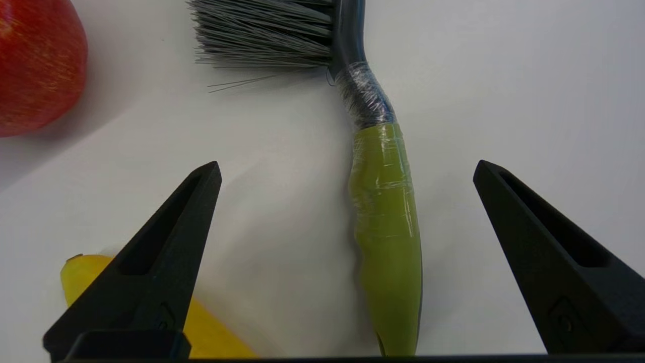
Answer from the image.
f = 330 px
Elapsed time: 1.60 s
From where the camera sits, does the brush at (385, 212) lie nearer than the surface at (505, 314)?
Yes
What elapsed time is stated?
The stated elapsed time is 1.60 s.
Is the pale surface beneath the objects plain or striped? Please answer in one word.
Plain
what depth is the red apple at (38, 63) at
I need it in cm.
11.9
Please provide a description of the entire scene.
A brush with dark bristles and a handle partly wrapped in green and clear tape lies on a pale surface. A round red object is partly visible at the upper left, and a yellow object lies at the lower left, partly hidden by one of the two black gripper fingers.
what is distance of the surface at (517, 68) to the camera
I need it in cm.
18.4
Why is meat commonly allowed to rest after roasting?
Resting helps the meat retain its juices when it is carved.
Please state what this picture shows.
The picture shows a brush with a green-wrapped handle on a pale surface, together with a red object and a yellow object, viewed between two black gripper fingers.
